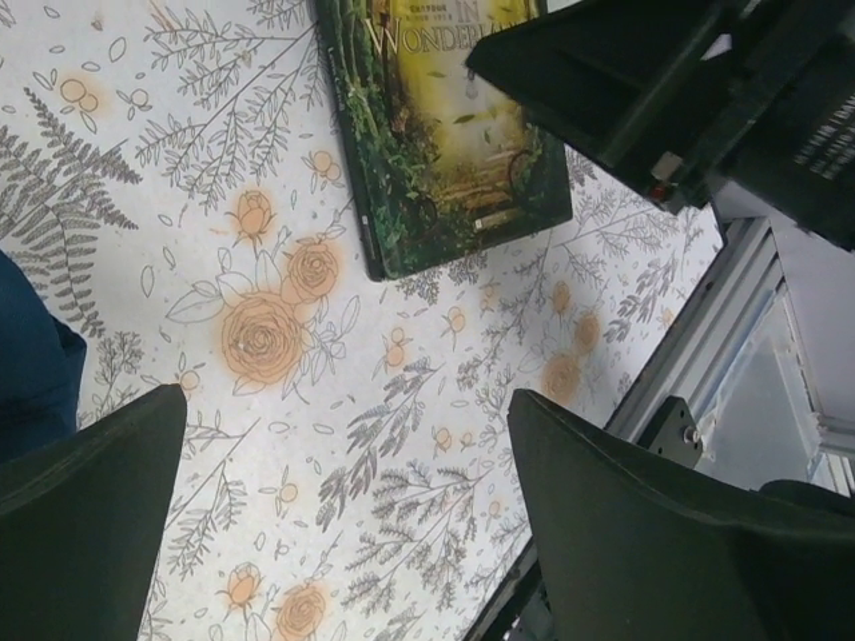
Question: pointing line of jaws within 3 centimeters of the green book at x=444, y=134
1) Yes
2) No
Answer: 2

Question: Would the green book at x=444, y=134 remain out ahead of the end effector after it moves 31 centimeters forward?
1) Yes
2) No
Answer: 2

